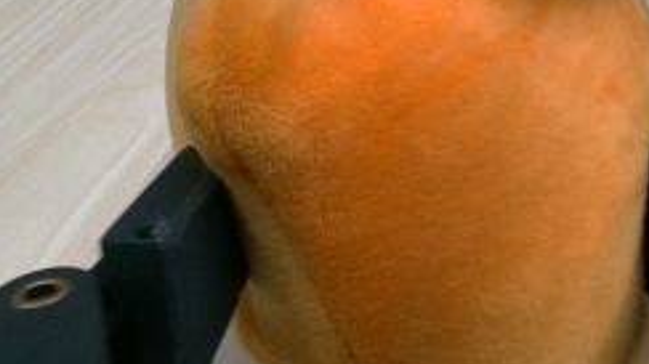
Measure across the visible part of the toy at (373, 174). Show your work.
Real size ≈ 6.0 cm
Endpoints: (205, 164), (643, 191)
Size in pixels = √((643 - 205)² + (191 - 164)²) = 439 px
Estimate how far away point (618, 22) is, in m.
0.078
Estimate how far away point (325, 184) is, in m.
0.068
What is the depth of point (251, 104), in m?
0.068
